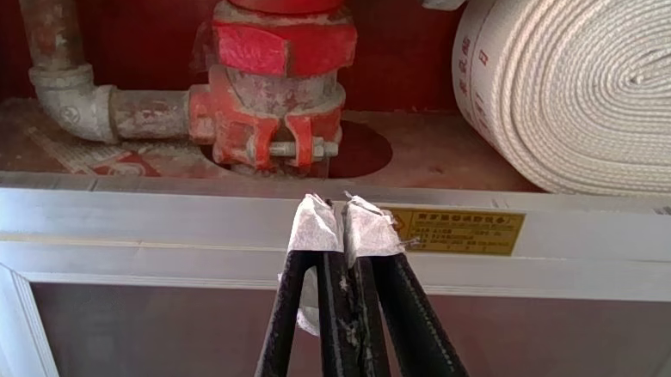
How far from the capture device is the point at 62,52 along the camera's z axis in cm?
35.9

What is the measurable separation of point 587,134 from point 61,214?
0.334 m

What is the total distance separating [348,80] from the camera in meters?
0.471

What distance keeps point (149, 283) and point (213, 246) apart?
5.4cm

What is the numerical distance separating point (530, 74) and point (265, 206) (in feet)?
0.575

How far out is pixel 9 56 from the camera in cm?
44.1

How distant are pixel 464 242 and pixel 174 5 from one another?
0.886 feet

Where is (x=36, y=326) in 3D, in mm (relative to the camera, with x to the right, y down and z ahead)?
(-217, 100, 382)

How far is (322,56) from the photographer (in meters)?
0.347

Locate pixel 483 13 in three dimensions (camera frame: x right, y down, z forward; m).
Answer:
(0.093, -0.110, 0.369)

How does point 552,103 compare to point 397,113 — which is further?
point 397,113

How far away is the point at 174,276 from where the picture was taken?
358 mm

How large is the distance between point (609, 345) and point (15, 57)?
51.8cm

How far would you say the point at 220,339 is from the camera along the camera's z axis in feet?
1.308

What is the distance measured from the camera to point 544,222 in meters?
0.358

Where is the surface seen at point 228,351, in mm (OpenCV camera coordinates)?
(-81, 123, 407)

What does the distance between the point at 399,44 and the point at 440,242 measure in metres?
0.176

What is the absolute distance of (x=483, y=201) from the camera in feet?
1.163

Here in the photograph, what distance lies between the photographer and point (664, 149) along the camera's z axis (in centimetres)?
37.5

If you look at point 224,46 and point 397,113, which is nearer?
point 224,46
